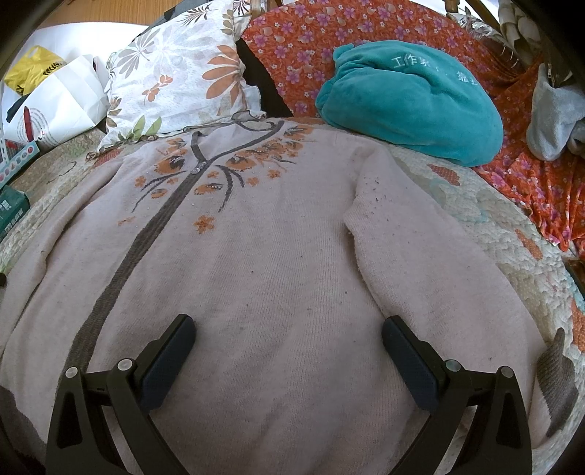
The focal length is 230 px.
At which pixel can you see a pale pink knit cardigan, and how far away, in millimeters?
(278,263), 134 millimeters

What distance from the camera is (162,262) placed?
0.431 ft

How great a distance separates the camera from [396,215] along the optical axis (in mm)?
142

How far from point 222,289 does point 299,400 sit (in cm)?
7.1

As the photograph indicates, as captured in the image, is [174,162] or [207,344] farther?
[174,162]

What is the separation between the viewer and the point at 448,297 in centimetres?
10.8

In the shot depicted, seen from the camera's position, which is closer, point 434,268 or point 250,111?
point 434,268

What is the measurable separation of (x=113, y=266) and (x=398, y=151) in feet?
1.243

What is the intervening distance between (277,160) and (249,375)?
8.78 inches

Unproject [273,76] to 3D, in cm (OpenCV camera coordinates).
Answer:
(-3.6, -41.2, 41.2)

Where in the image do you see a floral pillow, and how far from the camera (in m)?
(176,84), 0.334 m

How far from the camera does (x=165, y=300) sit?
0.111 meters

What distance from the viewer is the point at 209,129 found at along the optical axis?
0.376 metres

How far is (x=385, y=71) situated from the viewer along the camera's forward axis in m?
0.255

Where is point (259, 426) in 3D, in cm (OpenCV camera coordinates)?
(-1.2, 7.1, 6.9)

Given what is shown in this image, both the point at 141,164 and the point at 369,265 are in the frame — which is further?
the point at 141,164

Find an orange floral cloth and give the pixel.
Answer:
(548, 190)

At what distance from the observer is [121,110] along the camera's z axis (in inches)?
13.75

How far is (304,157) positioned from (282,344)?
22.1 cm

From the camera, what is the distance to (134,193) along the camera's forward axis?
203 millimetres
